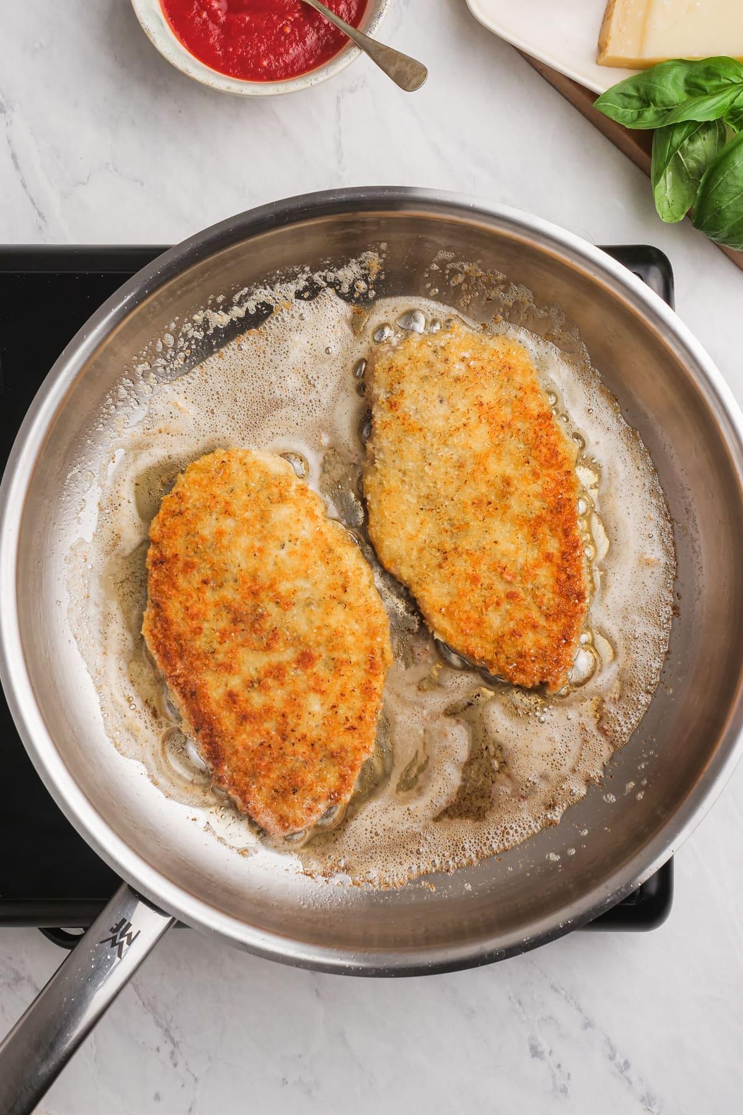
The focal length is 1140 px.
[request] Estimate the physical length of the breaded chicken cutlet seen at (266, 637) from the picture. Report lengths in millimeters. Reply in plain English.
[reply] Tip to tip, the breaded chicken cutlet seen at (266, 637) measures about 150mm.
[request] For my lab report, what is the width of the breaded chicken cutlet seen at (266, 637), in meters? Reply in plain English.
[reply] The span of the breaded chicken cutlet seen at (266, 637) from edge to edge is 0.091m.
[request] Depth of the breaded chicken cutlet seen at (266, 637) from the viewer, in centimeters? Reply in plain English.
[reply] Along the camera's viewing axis, the breaded chicken cutlet seen at (266, 637) is 44.3cm out.
